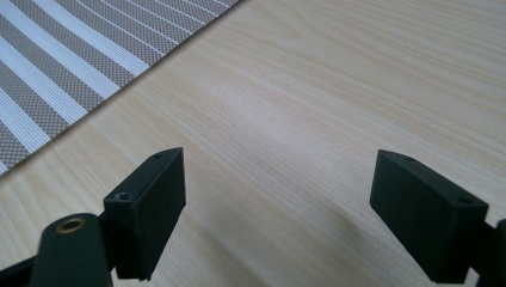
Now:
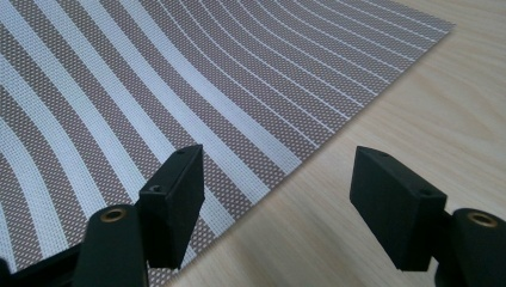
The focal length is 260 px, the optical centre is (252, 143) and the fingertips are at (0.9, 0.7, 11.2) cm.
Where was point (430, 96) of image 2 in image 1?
[260, 14]
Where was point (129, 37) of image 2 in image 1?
out of view
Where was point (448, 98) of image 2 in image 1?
[273, 15]
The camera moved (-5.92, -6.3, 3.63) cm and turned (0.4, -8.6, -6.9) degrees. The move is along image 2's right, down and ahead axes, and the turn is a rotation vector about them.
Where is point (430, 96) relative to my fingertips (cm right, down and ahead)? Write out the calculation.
Match in image 1: (260, 14)
Lens distortion: small
Without the rotation = (260, 14) rotated by (-0.4, 8.6, 6.9) degrees = (315, 18)
Shift in x = 315 - 430 = -115 px
Pixels from centre = 315 - 252 = 63 px
Depth = (focal length × move right - pixels from centre × move ahead) / shift = (260 × (-5.92) - 63 × 3.63) / (-115) = (-1539.2 - 228.69) / (-115) = -1767.89 / (-115) = 15.4 cm
Right of the camera = (x - centre x) × depth / focal length = (430 - 252) × 15.4 / 260 = 10.5 cm
Down from the camera = (y - centre y) × depth / focal length = (96 - 143) × 15.4 / 260 = -2.8 cm
Offset = (right, down, depth) - fingertips = (10.5, -2.8, 15.4) - (0.9, 0.7, 11.2) = (9.6, -3.5, 4.2) cm
Between the fingers? no
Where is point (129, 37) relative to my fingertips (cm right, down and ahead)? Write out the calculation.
Match in image 1: out of view, so can't triangulate
Estimated depth ≈ 19.8 cm
Right of the camera = (x - centre x) × depth / focal length = (129 - 252) × 19.8 / 260 = -9.4 cm
Down from the camera = (y - centre y) × depth / focal length = (37 - 143) × 19.8 / 260 = -8.1 cm
Offset = (right, down, depth) - fingertips = (-9.4, -8.1, 19.8) - (0.9, 0.7, 11.2) = (-10.3, -8.8, 8.6) cm
Between the fingers? no
